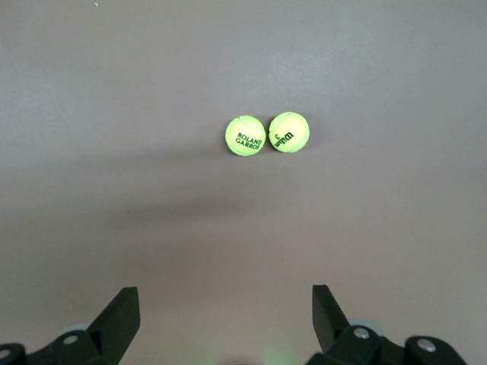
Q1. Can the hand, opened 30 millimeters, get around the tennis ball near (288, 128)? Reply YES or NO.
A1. NO

